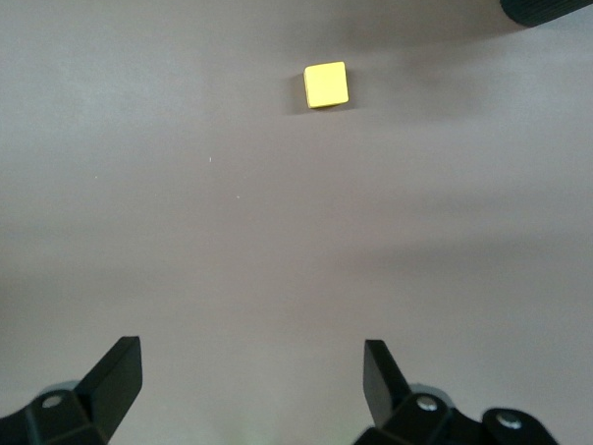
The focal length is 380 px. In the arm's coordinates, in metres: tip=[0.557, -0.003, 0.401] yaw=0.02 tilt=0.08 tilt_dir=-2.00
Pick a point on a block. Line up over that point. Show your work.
Block: pixel (324, 84)
Going straight down, the gripper lands at: (280, 199)
Offset right in the image: about 0.059 m
Offset up in the image: about 0.155 m
Image right, in the arm's axes = (cos(yaw), sin(yaw)) = (cos(0.02), sin(0.02)) = (1.000, 0.020)
Image up, in the arm's axes = (-sin(yaw), cos(yaw)) = (-0.020, 1.000)
Move = offset right * image right + offset up * image up = 0.059 * (1.000, 0.020) + 0.155 * (-0.020, 1.000) = (0.056, 0.156) m
Goal = tip + move = (0.557, -0.003) + (0.056, 0.156) = (0.613, 0.153) m
Distance to move = sqrt(0.056^2 + 0.156^2) = 0.166 m
Already lined up (within 0.02 m)? 0.166 >= 0.02, so no
